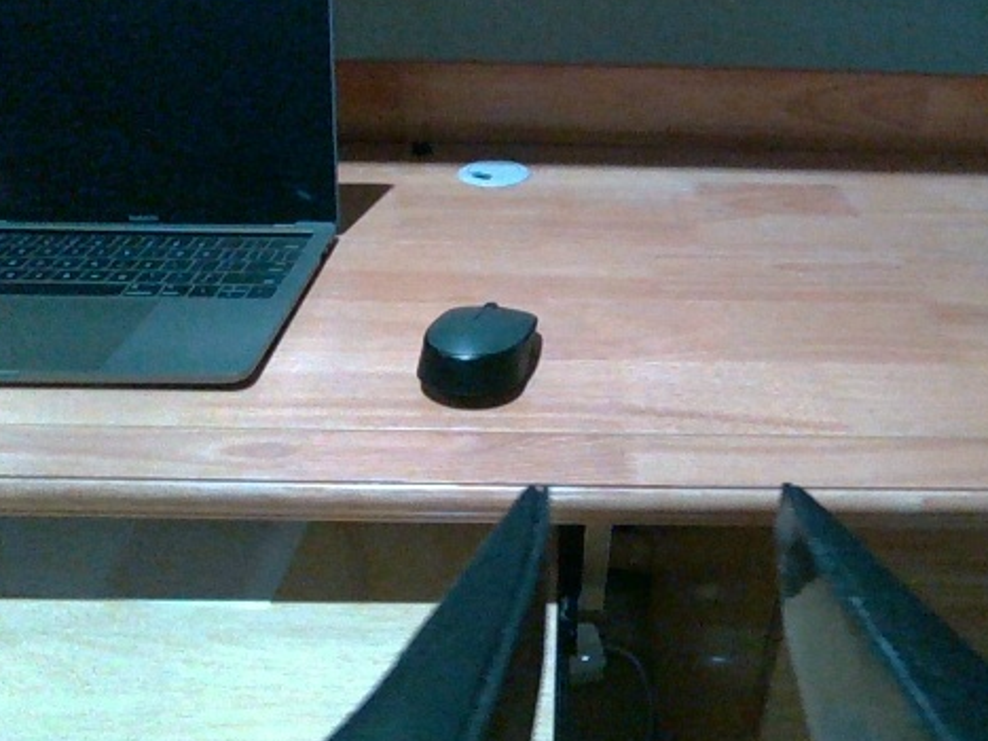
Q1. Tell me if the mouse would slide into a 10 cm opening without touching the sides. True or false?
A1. True.

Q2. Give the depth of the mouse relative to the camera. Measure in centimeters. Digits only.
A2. 44.6

